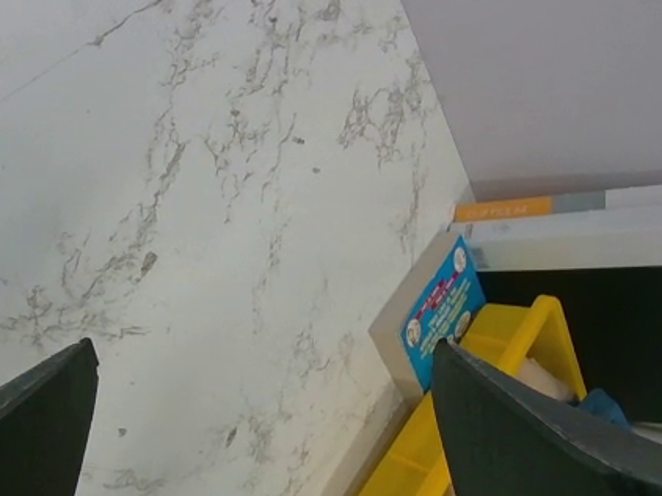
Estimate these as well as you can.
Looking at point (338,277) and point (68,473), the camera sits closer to point (68,473).
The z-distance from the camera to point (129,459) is 13.1 inches.
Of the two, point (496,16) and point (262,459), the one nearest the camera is point (262,459).
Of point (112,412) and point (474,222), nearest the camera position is point (112,412).
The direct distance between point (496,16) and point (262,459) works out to 14.6 inches.
